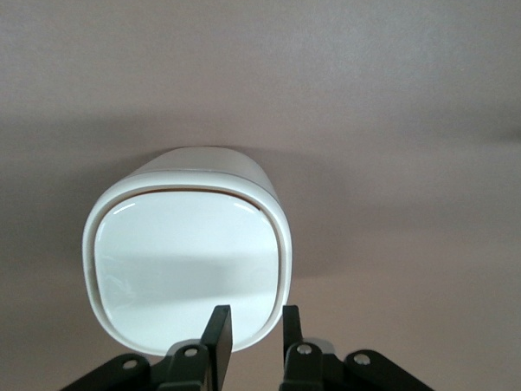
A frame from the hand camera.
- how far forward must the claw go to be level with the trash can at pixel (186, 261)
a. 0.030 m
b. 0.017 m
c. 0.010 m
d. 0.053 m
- d.
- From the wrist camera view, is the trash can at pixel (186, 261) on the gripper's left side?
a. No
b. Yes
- b.
